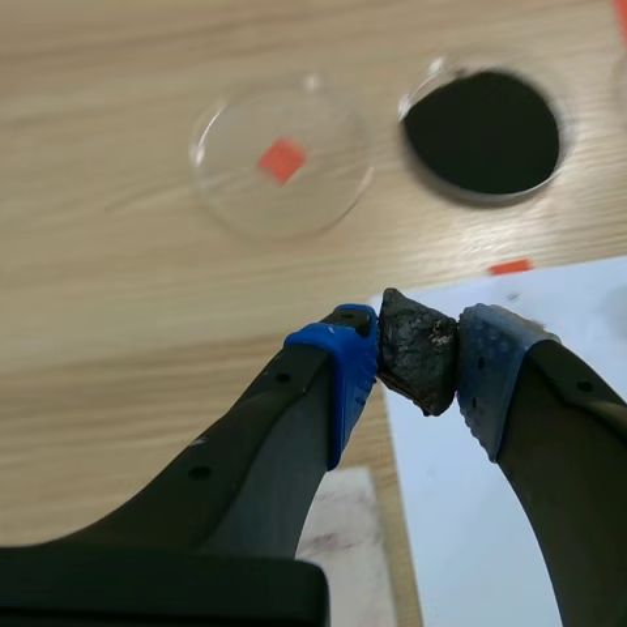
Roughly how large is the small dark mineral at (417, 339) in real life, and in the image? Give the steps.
Actual span ~ 2.9 cm
Endpoints: (416, 403), (419, 303)
Span in the image = sqrt((419 - 416)**2 + (403 - 303)**2) = 100 px
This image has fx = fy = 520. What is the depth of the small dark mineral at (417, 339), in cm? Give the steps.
Depth = focal length * actual span / span in the image = 520 * 2.9 / 100 = 15.1 cm
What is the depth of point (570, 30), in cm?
27.7
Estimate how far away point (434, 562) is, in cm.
21.4
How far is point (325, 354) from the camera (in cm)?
11.7
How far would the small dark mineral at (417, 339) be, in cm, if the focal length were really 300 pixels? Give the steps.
Depth = focal length * actual span / span in the image = 300 * 2.9 / 100 = 8.7 cm
